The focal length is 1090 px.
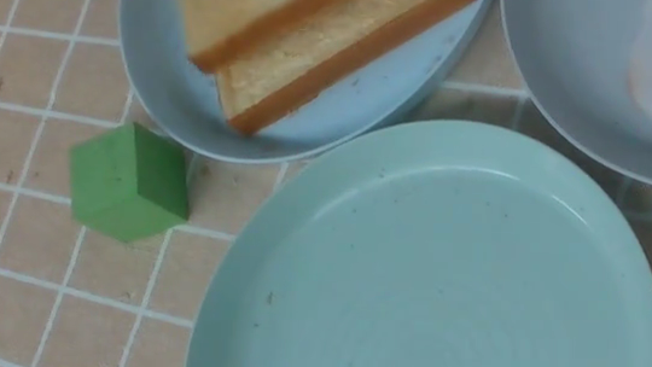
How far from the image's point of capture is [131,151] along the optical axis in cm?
45.7

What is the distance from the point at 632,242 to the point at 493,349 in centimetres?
6.4

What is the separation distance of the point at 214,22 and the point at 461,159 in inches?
4.76

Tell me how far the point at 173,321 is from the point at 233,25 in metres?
0.124

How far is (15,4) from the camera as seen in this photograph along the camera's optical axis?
58.0cm

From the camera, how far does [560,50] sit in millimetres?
407

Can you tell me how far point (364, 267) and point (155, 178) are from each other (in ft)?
0.332

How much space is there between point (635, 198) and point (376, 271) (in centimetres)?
10.1

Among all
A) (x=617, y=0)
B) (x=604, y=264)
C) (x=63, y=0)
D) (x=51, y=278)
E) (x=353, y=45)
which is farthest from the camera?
(x=63, y=0)

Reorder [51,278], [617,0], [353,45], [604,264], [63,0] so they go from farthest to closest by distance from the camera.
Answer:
1. [63,0]
2. [51,278]
3. [353,45]
4. [617,0]
5. [604,264]

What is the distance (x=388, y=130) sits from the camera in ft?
1.335

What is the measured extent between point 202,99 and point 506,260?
0.168 meters

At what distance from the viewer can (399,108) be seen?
0.420 metres

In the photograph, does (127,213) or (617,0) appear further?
(127,213)

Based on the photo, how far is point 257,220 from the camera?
1.403 feet

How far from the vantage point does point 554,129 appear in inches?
15.82

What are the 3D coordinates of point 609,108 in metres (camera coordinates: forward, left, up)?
(0.389, -0.101, 0.027)

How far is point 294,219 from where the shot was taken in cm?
43.2

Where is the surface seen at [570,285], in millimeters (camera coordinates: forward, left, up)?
(374, -85, -35)

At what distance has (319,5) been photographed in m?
0.448

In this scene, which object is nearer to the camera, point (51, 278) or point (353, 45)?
point (353, 45)

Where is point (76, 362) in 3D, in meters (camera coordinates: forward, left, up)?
(0.477, 0.108, -0.078)

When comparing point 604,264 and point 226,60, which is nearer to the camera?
point 604,264
